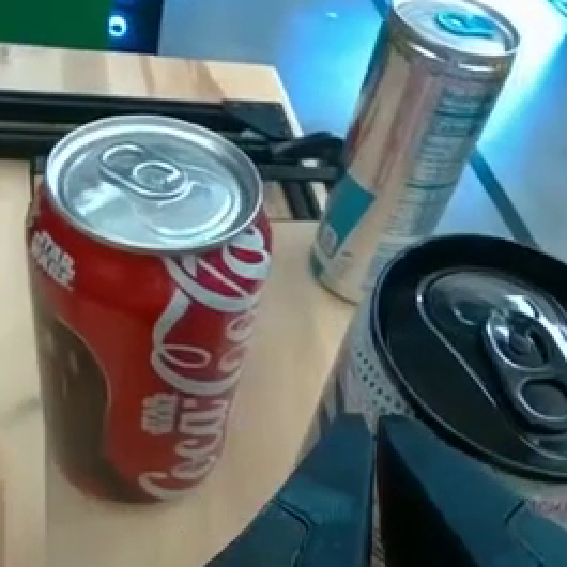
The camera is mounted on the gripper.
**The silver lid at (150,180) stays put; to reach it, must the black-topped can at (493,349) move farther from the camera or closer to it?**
Farther

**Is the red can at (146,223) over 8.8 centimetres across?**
No

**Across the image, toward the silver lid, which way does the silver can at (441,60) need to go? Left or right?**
Left

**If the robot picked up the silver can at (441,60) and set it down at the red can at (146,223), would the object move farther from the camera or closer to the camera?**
Closer

